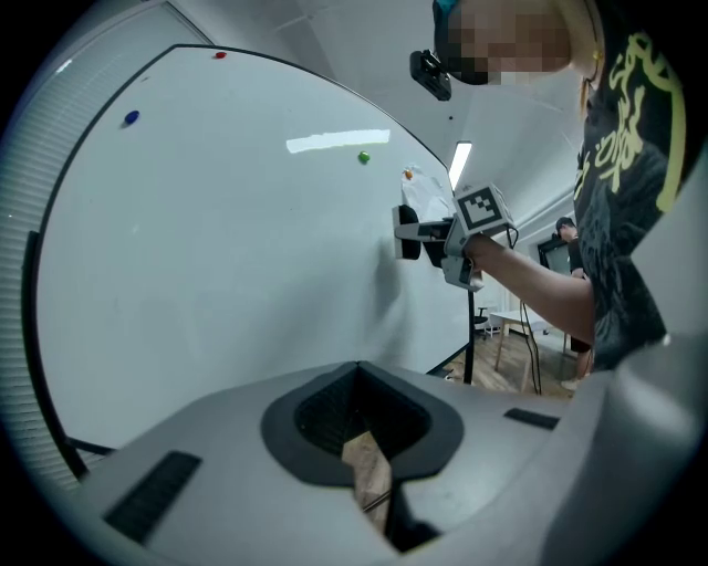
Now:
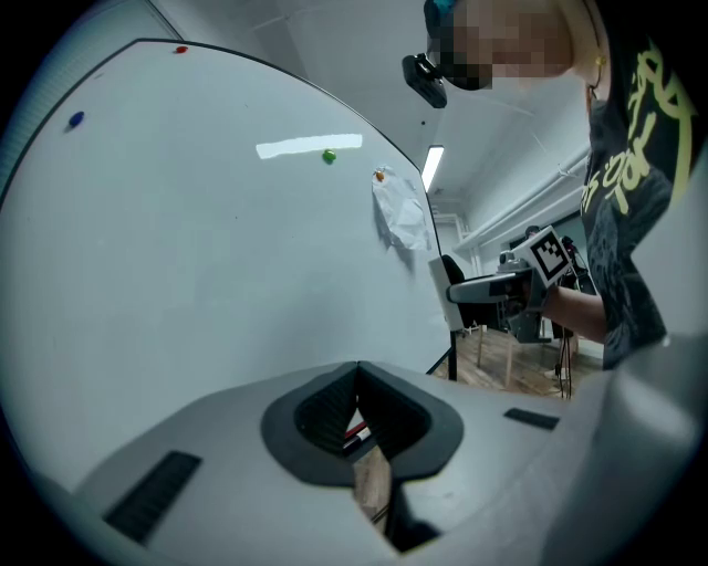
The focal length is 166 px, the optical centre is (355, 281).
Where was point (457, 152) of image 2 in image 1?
[485, 148]
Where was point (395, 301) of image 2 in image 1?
[419, 290]
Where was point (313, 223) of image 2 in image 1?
[351, 217]
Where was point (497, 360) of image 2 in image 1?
[515, 365]
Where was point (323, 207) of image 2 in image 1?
[359, 203]
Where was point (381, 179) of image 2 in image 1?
[409, 177]
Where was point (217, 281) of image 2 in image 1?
[274, 260]
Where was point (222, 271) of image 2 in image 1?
[279, 252]
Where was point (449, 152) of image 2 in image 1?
[477, 148]
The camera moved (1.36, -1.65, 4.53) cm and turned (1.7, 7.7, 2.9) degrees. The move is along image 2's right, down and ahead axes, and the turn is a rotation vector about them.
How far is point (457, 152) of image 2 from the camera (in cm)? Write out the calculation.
Same point in image 1: (485, 148)
Lens distortion: too large to triangulate
Depth by eye: about 220.6 cm
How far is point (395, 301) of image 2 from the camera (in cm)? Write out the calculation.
Same point in image 1: (419, 290)
Lens distortion: small
With the camera's turn undone = (419, 290) rotated by (-1.7, -7.7, -2.9) degrees = (395, 292)
Disparity in y = 292 - 301 = -9 px, too small to triangulate
Depth by eye: about 37.5 cm
